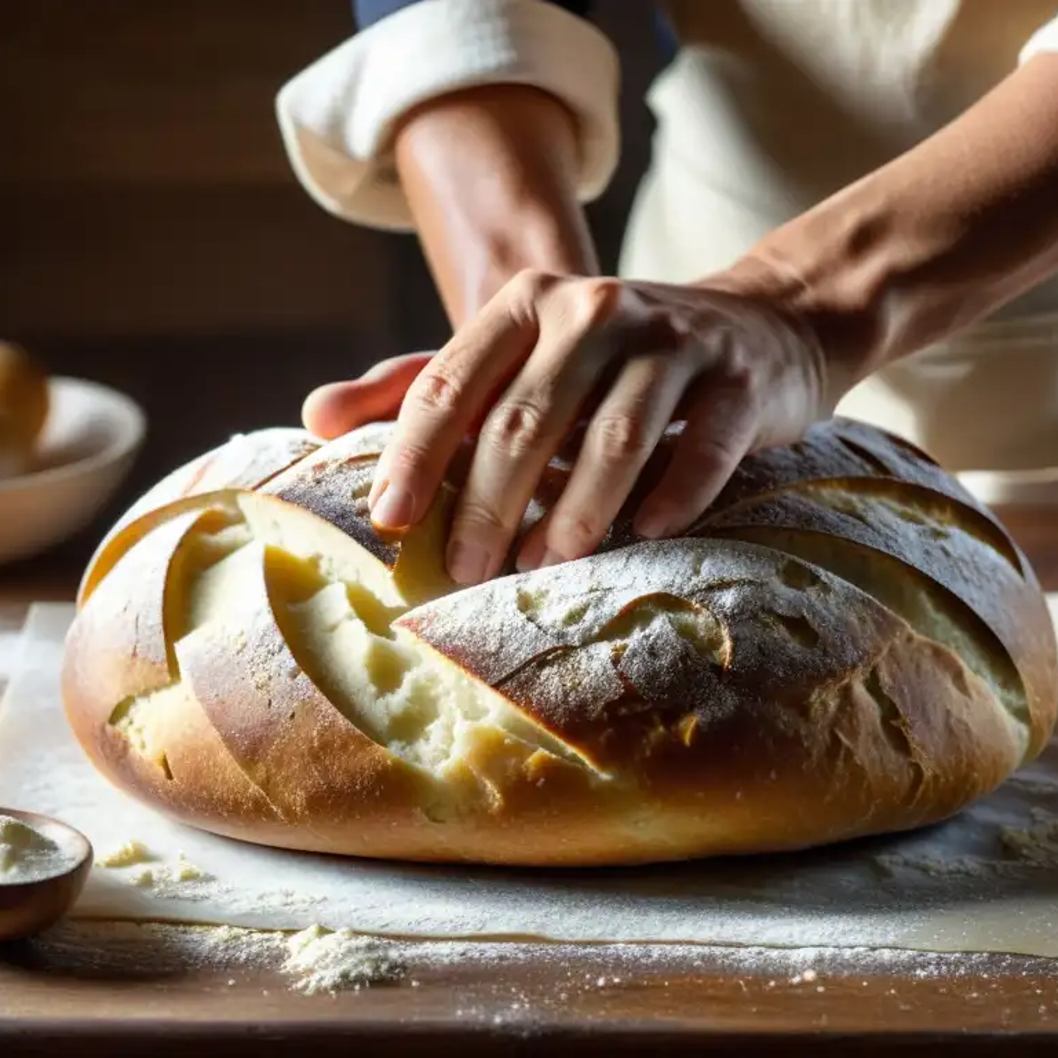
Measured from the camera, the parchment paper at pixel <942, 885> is 84.8 cm away.
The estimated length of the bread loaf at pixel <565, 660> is 31.8 cm.
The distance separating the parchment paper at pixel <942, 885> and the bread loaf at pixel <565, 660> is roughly 14.2 cm.
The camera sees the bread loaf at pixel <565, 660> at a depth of 83.3 cm.
